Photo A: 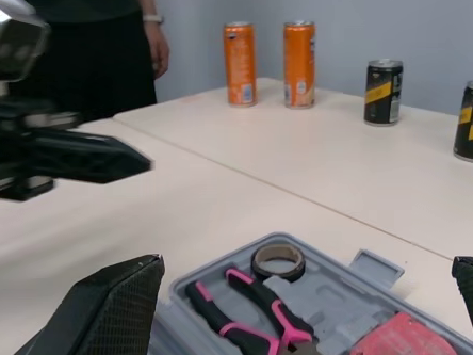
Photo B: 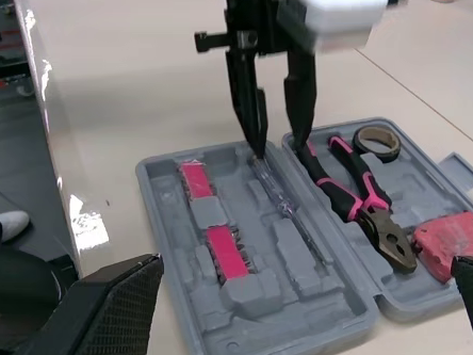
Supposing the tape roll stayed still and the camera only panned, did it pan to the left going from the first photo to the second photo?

Yes

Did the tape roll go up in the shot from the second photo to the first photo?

No

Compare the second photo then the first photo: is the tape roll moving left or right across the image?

Left

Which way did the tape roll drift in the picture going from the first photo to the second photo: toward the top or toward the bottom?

Toward the top

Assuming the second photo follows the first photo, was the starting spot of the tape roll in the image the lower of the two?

Yes

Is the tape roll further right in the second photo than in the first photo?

Yes

